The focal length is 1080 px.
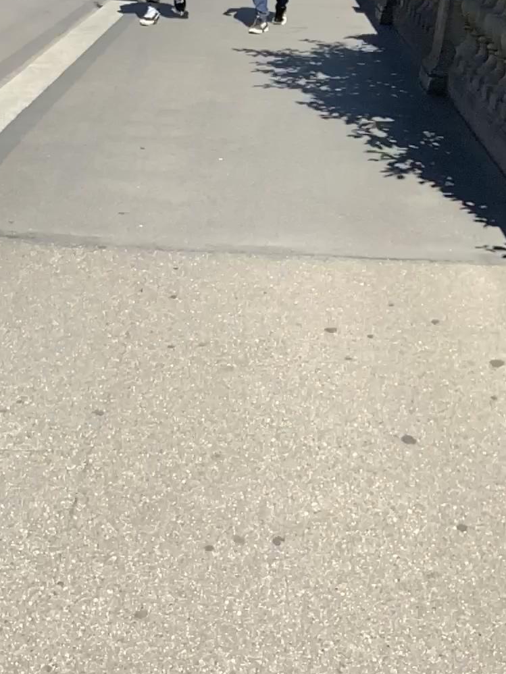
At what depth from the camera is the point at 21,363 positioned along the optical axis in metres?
2.95

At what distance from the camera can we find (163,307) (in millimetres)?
3369

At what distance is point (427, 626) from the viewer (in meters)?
2.02

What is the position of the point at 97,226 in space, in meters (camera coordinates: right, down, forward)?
(-0.57, -0.40, 3.98)

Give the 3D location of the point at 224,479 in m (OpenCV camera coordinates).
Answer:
(-0.07, 0.33, 2.46)

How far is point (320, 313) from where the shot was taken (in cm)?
341

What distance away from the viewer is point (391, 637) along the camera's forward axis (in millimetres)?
1990

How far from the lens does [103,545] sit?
220 centimetres

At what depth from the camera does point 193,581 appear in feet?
6.92

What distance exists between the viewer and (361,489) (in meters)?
2.46

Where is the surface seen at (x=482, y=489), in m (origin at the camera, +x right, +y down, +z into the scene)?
(0.53, 0.36, 2.50)

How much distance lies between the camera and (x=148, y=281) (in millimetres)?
3548
